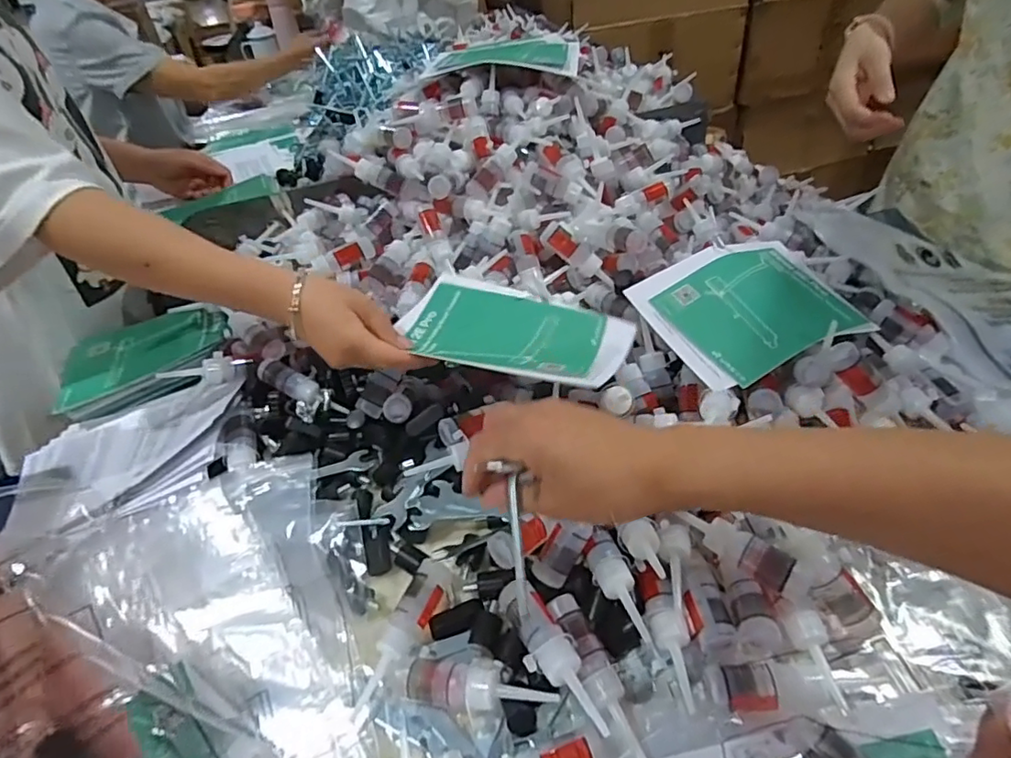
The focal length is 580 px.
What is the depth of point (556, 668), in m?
0.359
